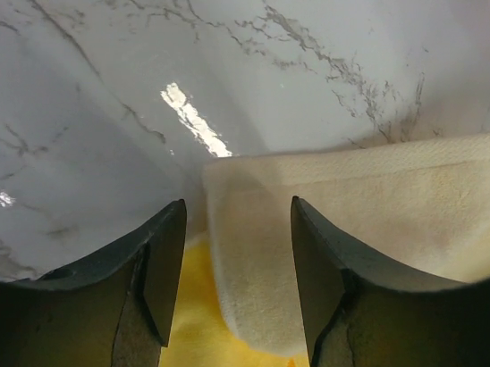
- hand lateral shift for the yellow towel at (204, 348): 1.5 centimeters to the left.
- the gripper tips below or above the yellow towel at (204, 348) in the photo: Above.
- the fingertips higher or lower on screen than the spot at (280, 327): Higher.
